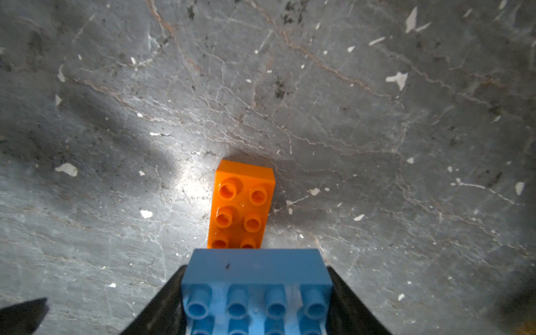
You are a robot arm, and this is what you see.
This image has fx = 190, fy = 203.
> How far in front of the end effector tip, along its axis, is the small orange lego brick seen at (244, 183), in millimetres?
About 22 mm along the axis.
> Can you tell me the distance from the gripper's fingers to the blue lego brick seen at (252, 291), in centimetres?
Close to 1.9 cm.
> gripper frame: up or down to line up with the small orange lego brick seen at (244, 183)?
It's up.
